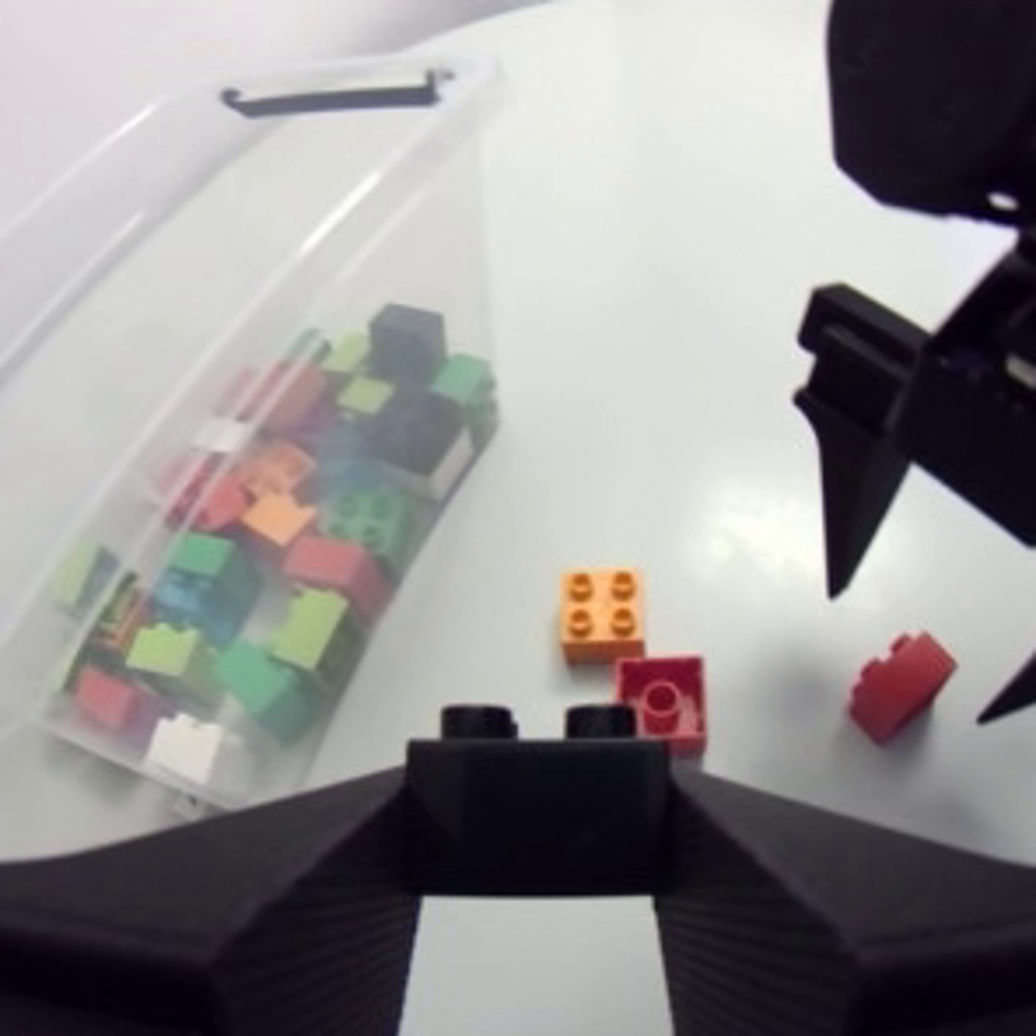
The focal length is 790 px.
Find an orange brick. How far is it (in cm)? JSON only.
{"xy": [603, 593], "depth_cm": 30.3}
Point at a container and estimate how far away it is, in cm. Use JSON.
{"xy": [120, 495], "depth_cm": 15.5}
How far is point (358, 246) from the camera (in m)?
0.20
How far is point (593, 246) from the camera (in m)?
0.46
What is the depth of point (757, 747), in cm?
28.0
